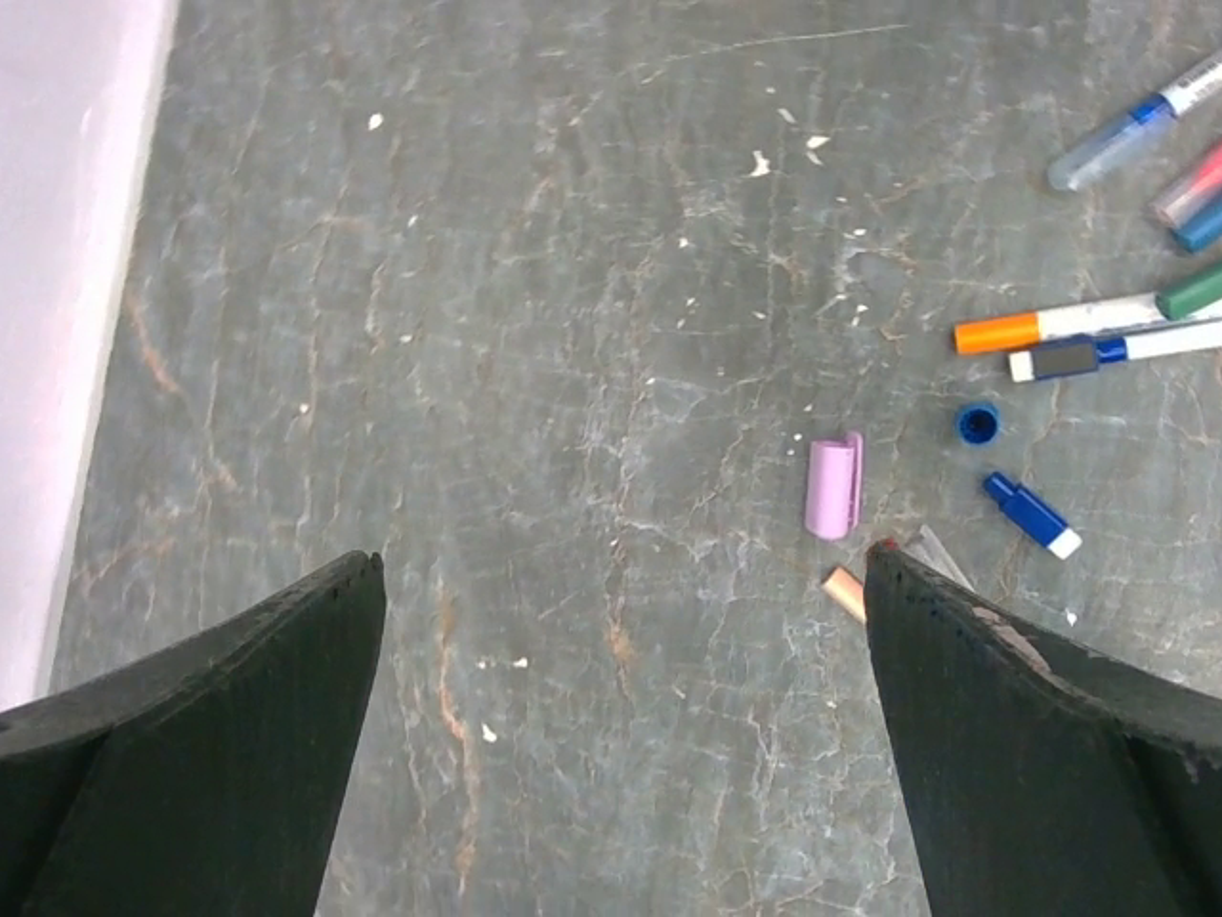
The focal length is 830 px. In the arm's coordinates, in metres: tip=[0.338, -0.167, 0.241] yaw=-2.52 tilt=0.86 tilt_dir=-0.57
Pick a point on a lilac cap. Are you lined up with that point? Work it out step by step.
Lilac cap: pixel (835, 453)
Where the gripper would land if lowered straight down: (822, 456)
Gap right in the image ≈ 0.006 m
Gap up in the image ≈ 0.001 m
Image right, in the arm's axes = (cos(yaw), sin(yaw)) = (cos(-2.52), sin(-2.52)) = (-0.813, -0.582)
Image up, in the arm's axes = (-sin(yaw), cos(yaw)) = (0.582, -0.813)
Move = gap right × image right + gap up × image up = 0.006 × (-0.813, -0.582) + 0.001 × (0.582, -0.813) = (-0.004, -0.004) m
Goal = tip + move = (0.338, -0.167) + (-0.004, -0.004) = (0.334, -0.171) m
Length of the move = √((-0.004)² + (-0.004)²) = 0.006 m
Lined up (within 0.02 m)? 0.006 < 0.02, so yes
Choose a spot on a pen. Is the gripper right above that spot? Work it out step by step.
Pen: pixel (1110, 148)
Where the gripper would land if lowered straight down: (822, 456)
Gap right in the image ≈ 0.100 m
Gap up in the image ≈ 0.115 m
Image right, in the arm's axes = (cos(yaw), sin(yaw)) = (cos(-2.52), sin(-2.52)) = (-0.813, -0.582)
Image up, in the arm's axes = (-sin(yaw), cos(yaw)) = (0.582, -0.813)
Move = gap right × image right + gap up × image up = 0.100 × (-0.813, -0.582) + 0.115 × (0.582, -0.813) = (-0.014, -0.152) m
Goal = tip + move = (0.338, -0.167) + (-0.014, -0.152) = (0.324, -0.319) m
Length of the move = √((-0.014)² + (-0.152)²) = 0.153 m
Lined up (within 0.02 m)? 0.153 ≥ 0.02, so no
